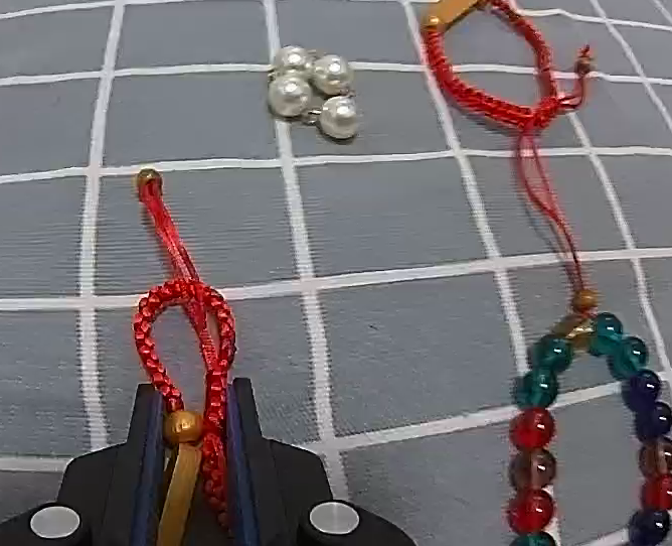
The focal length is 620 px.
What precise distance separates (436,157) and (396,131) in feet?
0.04

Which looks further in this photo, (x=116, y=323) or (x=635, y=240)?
(x=635, y=240)

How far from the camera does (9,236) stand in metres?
0.13

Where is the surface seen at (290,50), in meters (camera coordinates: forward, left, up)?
(0.171, 0.011, 0.064)

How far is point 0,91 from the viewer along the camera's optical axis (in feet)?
0.51

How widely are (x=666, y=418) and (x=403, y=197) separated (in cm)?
9.1

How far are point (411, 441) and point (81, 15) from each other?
16.2 cm

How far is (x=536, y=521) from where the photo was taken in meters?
0.12

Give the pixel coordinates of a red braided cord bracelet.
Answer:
(185, 333)

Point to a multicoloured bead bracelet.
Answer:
(586, 454)

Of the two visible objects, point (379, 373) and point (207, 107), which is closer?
point (379, 373)

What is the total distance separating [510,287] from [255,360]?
68mm

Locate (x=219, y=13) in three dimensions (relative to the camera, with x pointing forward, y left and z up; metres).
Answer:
(0.188, 0.035, 0.085)

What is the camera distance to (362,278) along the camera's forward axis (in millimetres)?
146

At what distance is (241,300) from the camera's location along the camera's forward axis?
0.449 feet

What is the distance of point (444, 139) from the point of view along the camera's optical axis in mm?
175

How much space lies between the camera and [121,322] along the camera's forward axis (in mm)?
128

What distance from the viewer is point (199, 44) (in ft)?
0.58

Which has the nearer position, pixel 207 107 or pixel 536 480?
pixel 536 480
